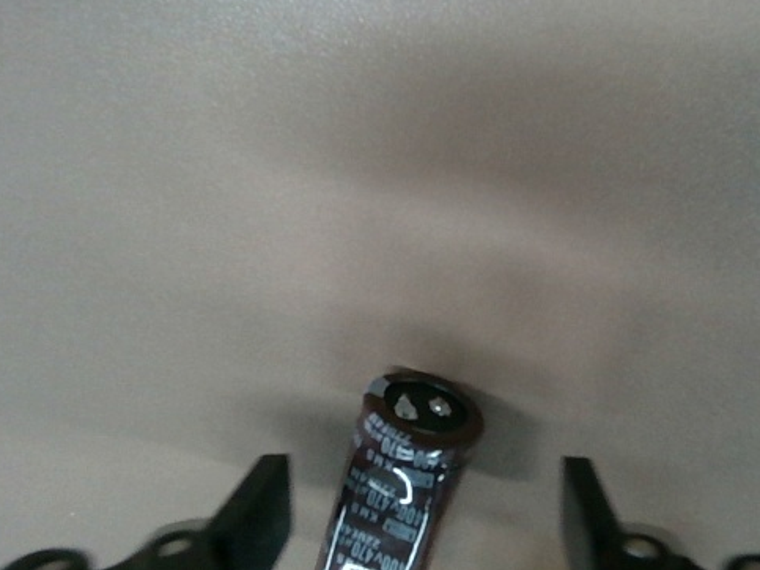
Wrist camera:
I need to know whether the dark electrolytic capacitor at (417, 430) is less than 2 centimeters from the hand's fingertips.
no

